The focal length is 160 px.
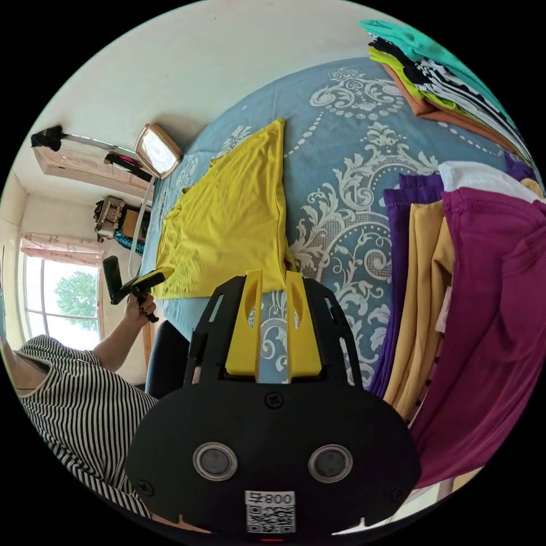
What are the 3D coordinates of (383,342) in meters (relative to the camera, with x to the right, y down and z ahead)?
(0.124, 0.074, 0.150)

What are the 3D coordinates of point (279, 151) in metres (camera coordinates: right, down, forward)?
(0.008, -0.260, 0.272)

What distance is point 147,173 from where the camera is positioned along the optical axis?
92.0 cm

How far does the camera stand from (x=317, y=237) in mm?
220

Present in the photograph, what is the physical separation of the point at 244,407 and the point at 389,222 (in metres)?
0.205

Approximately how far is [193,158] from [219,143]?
265 mm

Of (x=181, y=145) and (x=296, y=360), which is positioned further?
(x=181, y=145)

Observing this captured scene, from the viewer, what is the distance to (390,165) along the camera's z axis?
157mm

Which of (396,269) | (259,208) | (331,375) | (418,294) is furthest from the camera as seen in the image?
(259,208)

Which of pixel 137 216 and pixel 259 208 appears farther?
pixel 137 216

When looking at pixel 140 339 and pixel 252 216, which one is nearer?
pixel 252 216

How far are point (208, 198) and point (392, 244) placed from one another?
466mm

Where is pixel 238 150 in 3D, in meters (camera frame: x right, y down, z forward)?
(-0.105, -0.360, 0.363)

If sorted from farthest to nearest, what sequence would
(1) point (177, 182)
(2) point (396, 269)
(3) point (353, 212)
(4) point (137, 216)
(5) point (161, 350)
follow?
(4) point (137, 216) → (1) point (177, 182) → (5) point (161, 350) → (3) point (353, 212) → (2) point (396, 269)

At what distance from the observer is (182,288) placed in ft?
1.445

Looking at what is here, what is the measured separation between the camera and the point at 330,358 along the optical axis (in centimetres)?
6.3

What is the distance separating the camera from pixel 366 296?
0.173 m

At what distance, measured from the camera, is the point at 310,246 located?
22.5cm

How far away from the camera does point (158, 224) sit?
2.562 feet

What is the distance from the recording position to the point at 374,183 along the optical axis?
0.174m

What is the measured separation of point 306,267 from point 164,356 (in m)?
0.583

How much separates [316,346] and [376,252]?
16.0cm

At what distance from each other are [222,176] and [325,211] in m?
0.338
